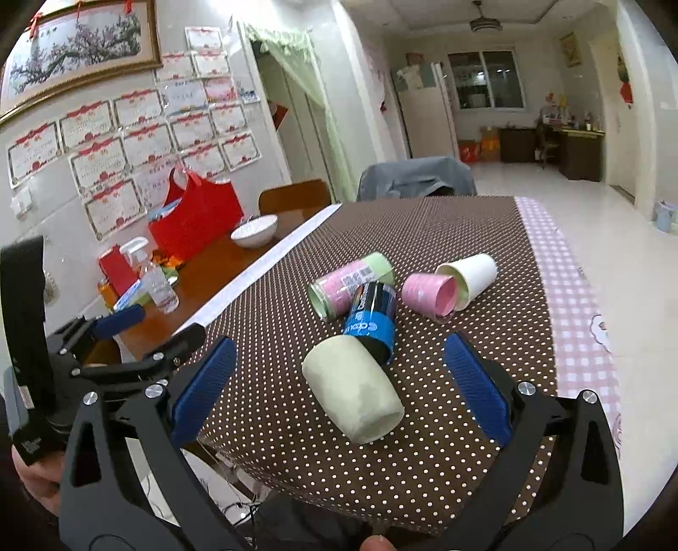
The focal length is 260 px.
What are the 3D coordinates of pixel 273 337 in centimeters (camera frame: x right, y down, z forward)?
(-11.2, 12.4, 41.9)

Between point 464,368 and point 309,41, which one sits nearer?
point 464,368

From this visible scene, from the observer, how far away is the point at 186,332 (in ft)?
0.48

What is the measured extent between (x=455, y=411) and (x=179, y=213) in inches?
41.77

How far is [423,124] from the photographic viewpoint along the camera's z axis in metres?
3.33

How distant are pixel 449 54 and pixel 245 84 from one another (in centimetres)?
422.0

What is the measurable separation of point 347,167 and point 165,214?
196.7cm

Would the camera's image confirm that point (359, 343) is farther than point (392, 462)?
Yes

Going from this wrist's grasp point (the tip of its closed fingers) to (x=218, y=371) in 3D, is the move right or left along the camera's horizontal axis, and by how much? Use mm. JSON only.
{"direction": "left", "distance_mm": 50}

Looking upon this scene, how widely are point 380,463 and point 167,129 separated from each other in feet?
4.69

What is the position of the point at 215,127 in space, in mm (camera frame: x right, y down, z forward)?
(-695, -761, 1206)

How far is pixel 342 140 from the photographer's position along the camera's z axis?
2375mm

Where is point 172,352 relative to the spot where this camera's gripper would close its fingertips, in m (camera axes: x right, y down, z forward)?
(-0.103, 0.018, 0.000)

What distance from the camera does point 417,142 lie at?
3.53 metres

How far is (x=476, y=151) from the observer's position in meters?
3.91

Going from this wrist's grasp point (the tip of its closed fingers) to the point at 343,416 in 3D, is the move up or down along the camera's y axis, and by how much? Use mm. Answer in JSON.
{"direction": "down", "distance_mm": 108}

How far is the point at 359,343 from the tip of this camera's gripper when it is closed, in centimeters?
16.5

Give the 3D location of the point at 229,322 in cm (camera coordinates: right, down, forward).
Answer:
(-22.3, 11.9, 48.6)

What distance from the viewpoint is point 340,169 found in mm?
2512

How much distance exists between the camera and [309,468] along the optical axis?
0.684 ft

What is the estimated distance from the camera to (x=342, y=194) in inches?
105.75

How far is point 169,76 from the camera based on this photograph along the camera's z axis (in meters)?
0.87

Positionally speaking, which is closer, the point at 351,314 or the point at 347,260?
the point at 351,314

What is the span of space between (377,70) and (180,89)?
2.42m

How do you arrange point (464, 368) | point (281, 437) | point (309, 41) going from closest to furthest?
point (464, 368) → point (281, 437) → point (309, 41)

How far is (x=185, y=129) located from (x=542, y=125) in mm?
4704

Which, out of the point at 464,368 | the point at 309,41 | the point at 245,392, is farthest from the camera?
the point at 309,41
